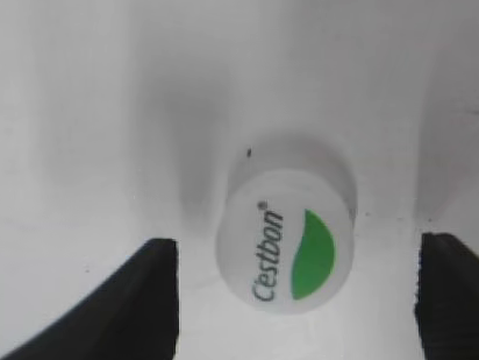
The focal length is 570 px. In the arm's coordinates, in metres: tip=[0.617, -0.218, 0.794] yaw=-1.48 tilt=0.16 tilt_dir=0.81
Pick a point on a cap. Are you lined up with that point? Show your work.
Cap: pixel (285, 234)
Where the gripper would land: (301, 268)
Gap right in the image ≈ -0.004 m
Gap up in the image ≈ 0.007 m
Image right, in the arm's axes = (cos(yaw), sin(yaw)) = (cos(-1.48), sin(-1.48)) = (0.091, -0.996)
Image up, in the arm's axes = (-sin(yaw), cos(yaw)) = (0.996, 0.091)
Move = gap right × image right + gap up × image up = -0.004 × (0.091, -0.996) + 0.007 × (0.996, 0.091) = (0.007, 0.005) m
Target = tip + move = (0.617, -0.218) + (0.007, 0.005) = (0.624, -0.213) m
Distance to move = √(0.007² + 0.005²) = 0.009 m
Lined up (within 0.02 m)? 0.009 < 0.02, so yes
